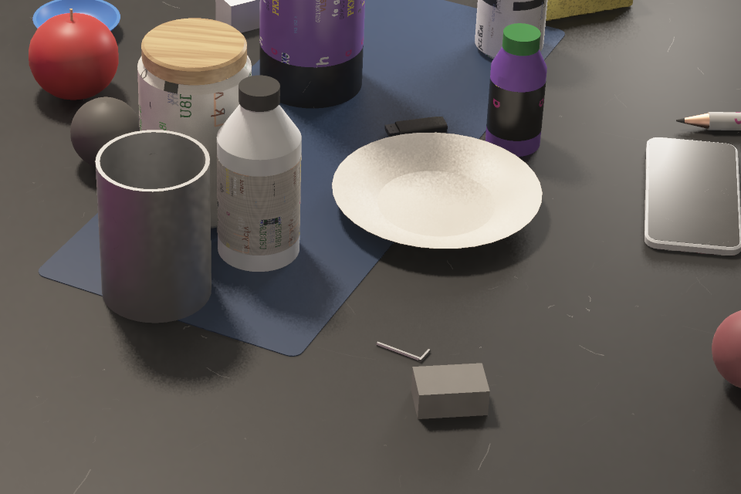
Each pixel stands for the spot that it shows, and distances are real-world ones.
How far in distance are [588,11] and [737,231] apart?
36.5cm

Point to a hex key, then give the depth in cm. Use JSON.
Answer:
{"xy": [404, 353], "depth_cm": 150.9}

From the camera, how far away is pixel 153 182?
1553 mm

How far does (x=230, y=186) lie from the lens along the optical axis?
155.1cm

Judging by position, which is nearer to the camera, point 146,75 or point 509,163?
point 146,75

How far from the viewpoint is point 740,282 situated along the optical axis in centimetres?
159.7

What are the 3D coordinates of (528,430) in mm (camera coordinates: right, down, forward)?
(108, 125, 1447)

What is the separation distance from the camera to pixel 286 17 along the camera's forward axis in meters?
1.736

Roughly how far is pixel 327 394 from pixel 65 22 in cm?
45.7

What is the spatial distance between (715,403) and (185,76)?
0.448 metres

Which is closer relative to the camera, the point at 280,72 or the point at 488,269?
the point at 488,269

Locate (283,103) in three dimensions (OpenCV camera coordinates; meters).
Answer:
(-0.073, -0.121, 1.785)

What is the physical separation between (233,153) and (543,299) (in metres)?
0.254

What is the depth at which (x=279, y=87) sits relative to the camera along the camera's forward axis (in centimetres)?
152.8

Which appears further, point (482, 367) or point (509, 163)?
point (509, 163)

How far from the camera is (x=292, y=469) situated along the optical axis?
1.405 metres

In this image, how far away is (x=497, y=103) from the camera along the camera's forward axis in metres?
1.710

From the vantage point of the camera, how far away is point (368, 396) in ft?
4.827

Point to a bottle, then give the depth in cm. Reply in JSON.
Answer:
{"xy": [258, 181], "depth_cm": 153.9}
